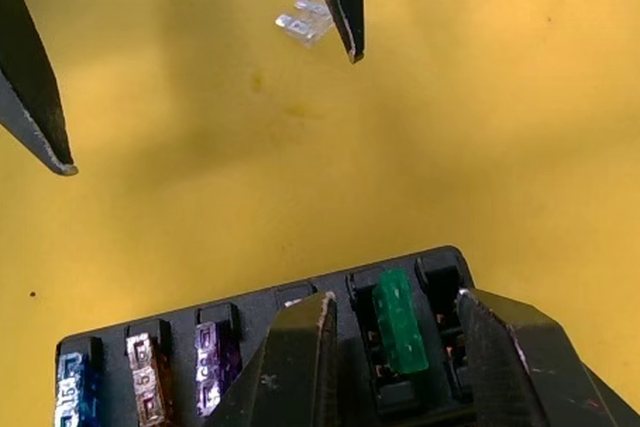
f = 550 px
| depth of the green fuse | 4 inches |
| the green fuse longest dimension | 1 inch |
